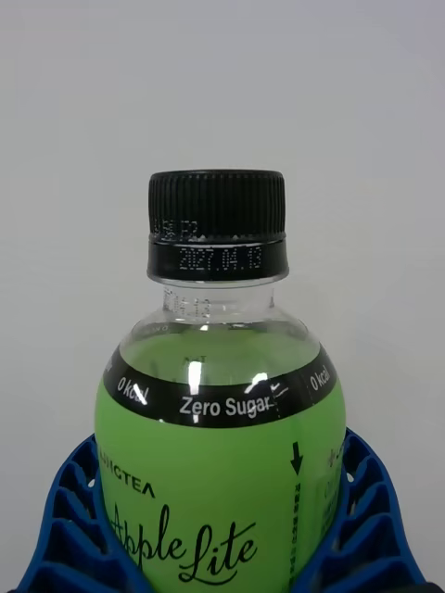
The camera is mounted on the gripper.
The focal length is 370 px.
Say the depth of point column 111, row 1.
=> 21.6 cm.
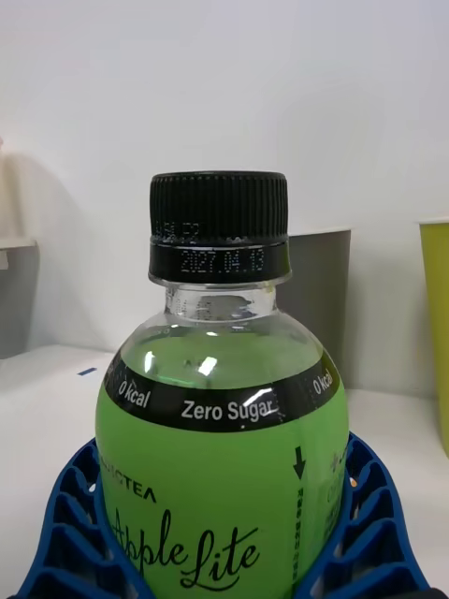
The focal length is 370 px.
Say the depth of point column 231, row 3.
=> 49.1 cm.
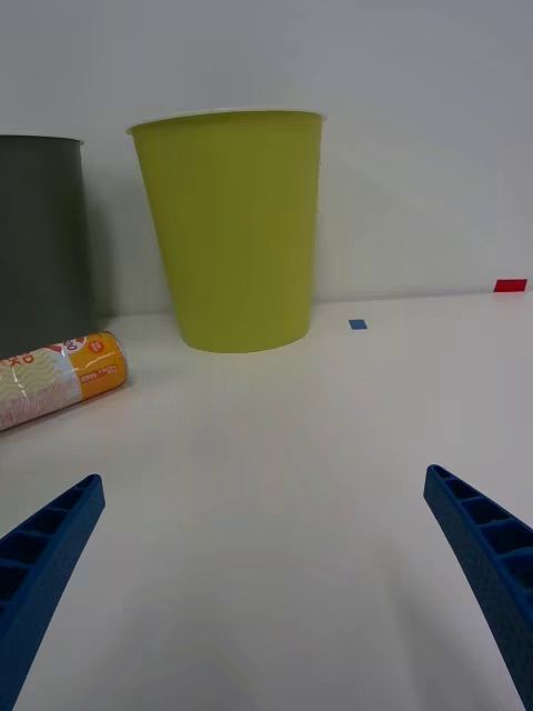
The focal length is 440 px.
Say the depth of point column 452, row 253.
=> 61.4 cm.
